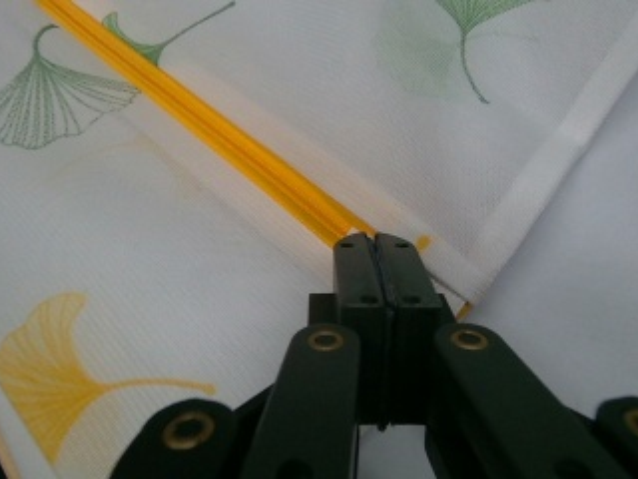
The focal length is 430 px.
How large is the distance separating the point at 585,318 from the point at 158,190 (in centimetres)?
12.8

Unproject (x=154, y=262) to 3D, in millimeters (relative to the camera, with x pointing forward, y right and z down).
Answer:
(119, -44, 6)

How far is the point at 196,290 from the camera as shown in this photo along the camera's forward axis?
4.44 inches

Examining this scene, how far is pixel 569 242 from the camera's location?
0.395 ft

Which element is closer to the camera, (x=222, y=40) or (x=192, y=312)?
(x=192, y=312)

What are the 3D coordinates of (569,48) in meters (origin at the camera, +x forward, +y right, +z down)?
(0.138, 0.082, -0.062)

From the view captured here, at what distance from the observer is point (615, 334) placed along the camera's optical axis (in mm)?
110

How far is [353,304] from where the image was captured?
2.96 inches

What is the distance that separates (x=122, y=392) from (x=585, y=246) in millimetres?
126

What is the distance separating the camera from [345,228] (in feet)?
0.380

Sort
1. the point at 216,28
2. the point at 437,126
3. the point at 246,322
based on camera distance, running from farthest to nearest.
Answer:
the point at 216,28
the point at 437,126
the point at 246,322

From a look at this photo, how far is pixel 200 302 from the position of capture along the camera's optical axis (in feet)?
0.363

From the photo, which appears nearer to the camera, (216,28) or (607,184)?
(607,184)

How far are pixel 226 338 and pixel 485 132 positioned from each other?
3.90 inches

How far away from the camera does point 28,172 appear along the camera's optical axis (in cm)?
14.3

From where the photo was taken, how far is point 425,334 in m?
0.074

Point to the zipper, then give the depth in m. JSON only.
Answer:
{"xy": [212, 136], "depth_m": 0.143}

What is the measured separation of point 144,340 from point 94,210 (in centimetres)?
4.9
